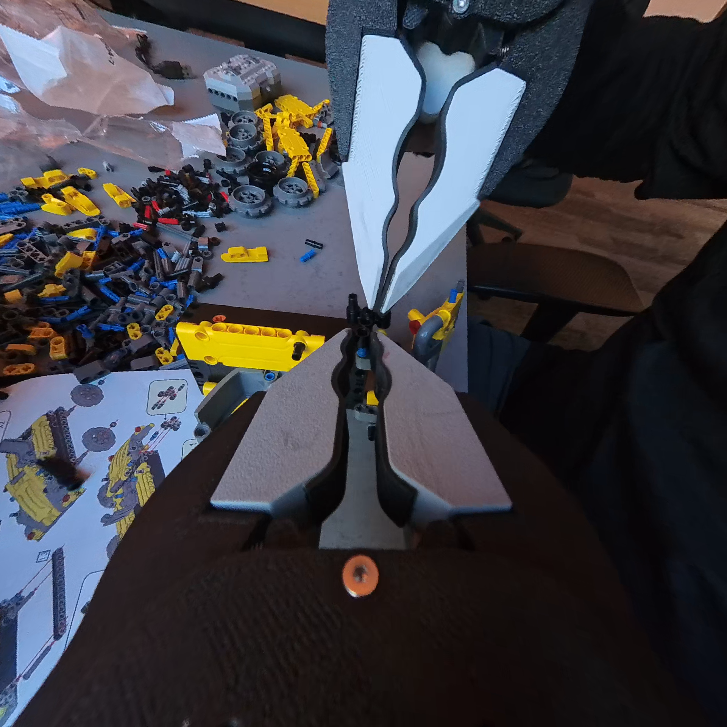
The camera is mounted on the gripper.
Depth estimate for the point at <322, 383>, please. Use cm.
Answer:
10 cm or so.
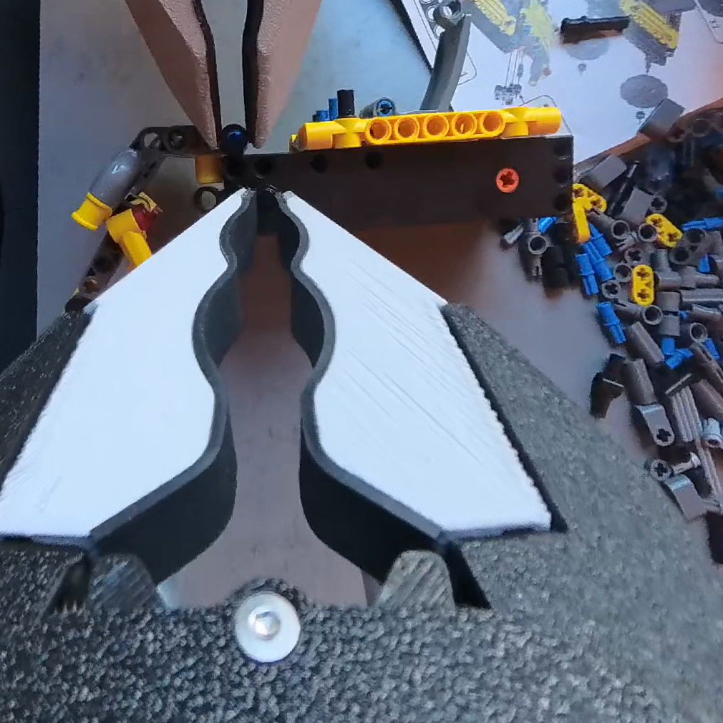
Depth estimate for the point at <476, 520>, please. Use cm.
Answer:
7 cm or so.
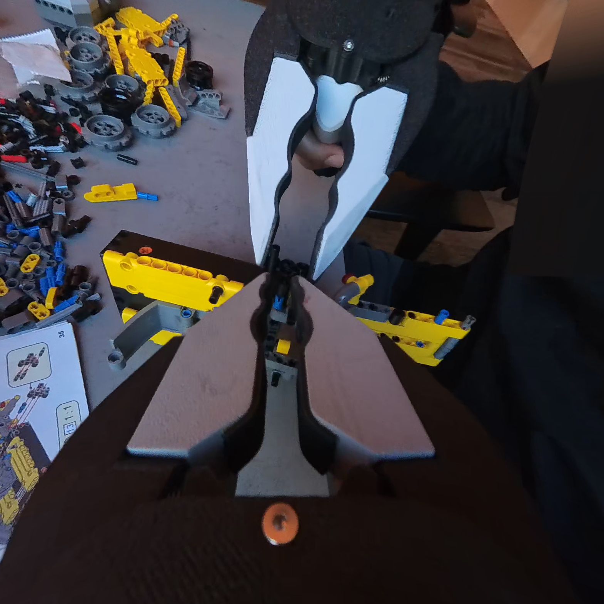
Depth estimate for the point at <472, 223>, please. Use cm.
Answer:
44 cm or so.
